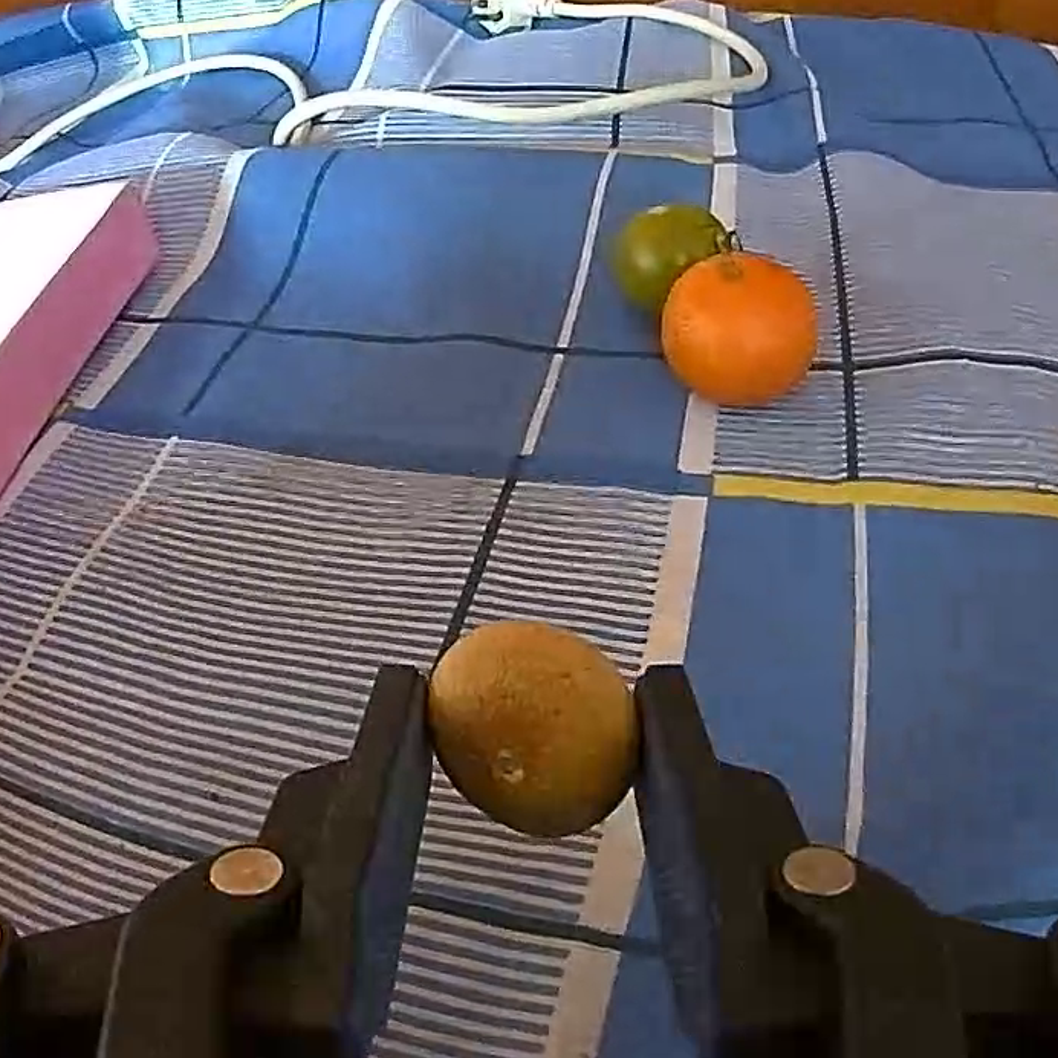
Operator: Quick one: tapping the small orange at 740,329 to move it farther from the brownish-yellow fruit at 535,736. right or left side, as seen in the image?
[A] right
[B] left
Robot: [B]
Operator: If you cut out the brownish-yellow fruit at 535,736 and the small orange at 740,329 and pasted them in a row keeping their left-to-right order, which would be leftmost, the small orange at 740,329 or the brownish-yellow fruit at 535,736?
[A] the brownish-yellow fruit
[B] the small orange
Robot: [A]
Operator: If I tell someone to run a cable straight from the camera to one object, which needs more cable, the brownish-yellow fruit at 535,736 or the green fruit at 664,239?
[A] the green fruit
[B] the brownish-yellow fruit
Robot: [A]
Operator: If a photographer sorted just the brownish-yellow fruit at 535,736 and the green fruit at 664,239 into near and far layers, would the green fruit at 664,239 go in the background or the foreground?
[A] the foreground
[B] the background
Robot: [B]
